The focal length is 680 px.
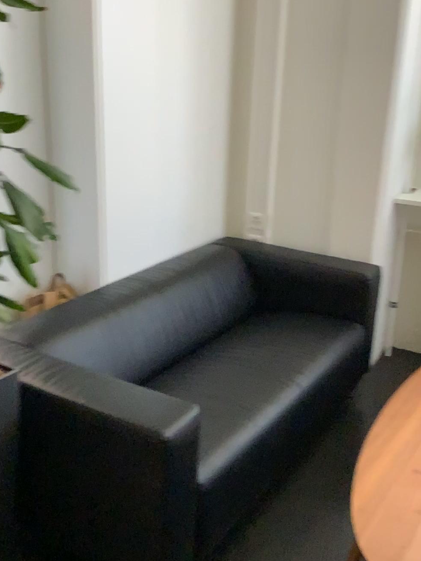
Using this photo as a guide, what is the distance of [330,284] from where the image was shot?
316 centimetres

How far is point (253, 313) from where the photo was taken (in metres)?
3.30

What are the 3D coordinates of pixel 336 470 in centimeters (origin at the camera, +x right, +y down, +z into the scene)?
(50, 75, 272)

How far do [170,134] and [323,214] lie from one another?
857 millimetres

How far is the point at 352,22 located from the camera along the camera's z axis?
306 centimetres

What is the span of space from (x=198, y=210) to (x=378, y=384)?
4.08ft

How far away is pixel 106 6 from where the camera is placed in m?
2.51

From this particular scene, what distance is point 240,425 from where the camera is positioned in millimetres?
2230

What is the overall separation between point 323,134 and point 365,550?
2.07 meters

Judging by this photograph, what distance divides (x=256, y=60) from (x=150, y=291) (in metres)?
1.28

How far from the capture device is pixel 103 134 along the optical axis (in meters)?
2.59

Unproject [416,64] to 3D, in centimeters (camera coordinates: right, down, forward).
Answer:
(102, -108, 342)

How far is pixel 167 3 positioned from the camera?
2.88 meters

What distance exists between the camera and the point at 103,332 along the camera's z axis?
2480 mm

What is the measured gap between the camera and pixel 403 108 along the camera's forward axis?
347 centimetres

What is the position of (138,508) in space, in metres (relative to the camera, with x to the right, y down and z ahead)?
(-0.19, 0.61, 1.83)

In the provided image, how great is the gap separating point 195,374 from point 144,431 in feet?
2.63

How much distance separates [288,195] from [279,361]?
1.05 m
